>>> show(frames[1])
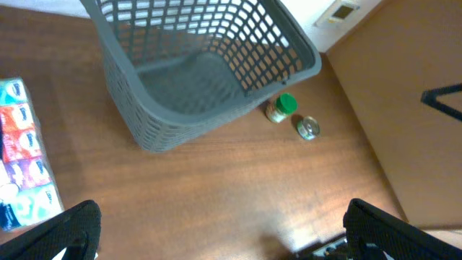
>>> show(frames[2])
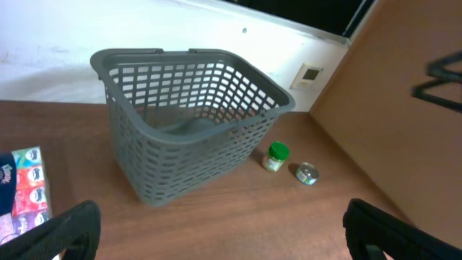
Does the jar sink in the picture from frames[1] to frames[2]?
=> yes
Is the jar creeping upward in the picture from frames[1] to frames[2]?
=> no
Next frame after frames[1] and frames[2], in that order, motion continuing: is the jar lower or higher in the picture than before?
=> lower
